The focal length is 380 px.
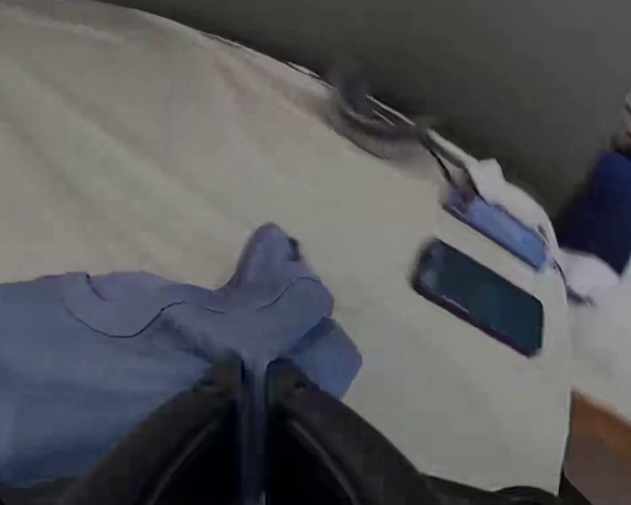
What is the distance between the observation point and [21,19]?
1.578 ft

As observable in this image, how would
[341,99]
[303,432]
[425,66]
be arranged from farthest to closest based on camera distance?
[425,66] → [341,99] → [303,432]

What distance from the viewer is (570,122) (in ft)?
1.586

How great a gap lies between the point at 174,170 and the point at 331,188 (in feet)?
0.544

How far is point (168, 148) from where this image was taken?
0.358 metres

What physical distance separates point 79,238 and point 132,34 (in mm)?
494

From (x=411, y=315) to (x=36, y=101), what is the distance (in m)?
0.472

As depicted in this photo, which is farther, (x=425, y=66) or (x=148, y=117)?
(x=425, y=66)

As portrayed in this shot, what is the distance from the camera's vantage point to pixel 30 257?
0.224m

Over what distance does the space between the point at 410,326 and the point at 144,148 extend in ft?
1.004

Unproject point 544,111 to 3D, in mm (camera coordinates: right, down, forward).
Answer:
(361, -201, 492)

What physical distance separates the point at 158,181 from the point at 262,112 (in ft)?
0.662

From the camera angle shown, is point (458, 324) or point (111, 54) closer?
point (458, 324)

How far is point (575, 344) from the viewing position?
0.365m

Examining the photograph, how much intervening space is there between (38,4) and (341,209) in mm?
833

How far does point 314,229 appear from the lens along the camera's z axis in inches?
13.76

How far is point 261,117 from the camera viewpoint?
0.455 metres

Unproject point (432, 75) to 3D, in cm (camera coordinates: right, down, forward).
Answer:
(19.2, -26.8, 53.3)

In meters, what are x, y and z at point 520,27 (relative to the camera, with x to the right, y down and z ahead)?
(0.315, -0.310, 0.438)

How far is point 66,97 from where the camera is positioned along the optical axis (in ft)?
1.183

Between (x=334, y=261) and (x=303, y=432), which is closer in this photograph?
(x=303, y=432)

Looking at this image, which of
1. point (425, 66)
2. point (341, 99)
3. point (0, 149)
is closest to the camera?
point (0, 149)

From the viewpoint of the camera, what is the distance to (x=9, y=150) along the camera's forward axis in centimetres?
27.7
